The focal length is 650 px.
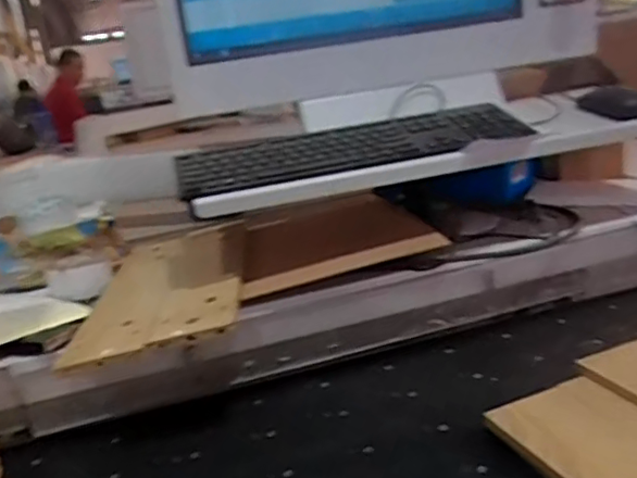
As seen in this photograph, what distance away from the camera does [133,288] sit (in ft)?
2.59

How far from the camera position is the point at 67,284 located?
82.8 centimetres

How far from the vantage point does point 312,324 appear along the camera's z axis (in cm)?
78.3

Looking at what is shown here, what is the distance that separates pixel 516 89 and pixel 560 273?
379 millimetres

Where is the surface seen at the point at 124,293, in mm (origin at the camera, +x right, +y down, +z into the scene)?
(-231, 65, 775)

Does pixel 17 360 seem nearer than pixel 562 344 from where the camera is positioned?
Yes

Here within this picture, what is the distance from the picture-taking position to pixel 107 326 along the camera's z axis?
70.6 cm

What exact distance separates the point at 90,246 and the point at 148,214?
33.5cm

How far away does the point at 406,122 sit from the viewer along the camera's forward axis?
82.3cm

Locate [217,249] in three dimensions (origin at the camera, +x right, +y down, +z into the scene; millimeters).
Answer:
(-135, 14, 875)

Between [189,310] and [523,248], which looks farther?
[523,248]

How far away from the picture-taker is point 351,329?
0.80 metres

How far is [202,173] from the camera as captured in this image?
0.76 metres

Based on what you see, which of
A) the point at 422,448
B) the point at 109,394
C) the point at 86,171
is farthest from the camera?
the point at 86,171

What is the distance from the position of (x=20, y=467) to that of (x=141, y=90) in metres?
2.32

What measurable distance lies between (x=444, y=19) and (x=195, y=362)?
2.057 feet

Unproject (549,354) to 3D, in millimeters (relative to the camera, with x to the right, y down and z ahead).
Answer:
(276, 138, 777)

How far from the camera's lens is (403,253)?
0.77 meters

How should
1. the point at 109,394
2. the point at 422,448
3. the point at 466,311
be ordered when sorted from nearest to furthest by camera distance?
1. the point at 422,448
2. the point at 109,394
3. the point at 466,311

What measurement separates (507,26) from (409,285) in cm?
49.2

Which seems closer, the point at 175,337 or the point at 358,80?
the point at 175,337

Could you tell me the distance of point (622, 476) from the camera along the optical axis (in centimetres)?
52.3

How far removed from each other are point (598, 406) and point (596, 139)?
0.36 meters
